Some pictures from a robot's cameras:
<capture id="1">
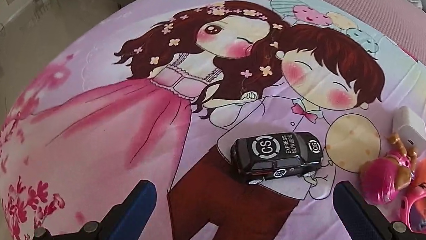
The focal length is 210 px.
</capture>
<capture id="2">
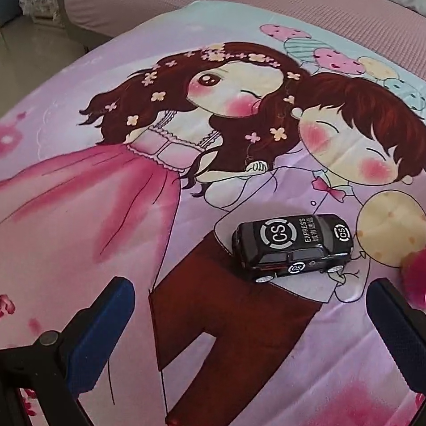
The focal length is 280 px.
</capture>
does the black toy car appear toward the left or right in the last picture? right
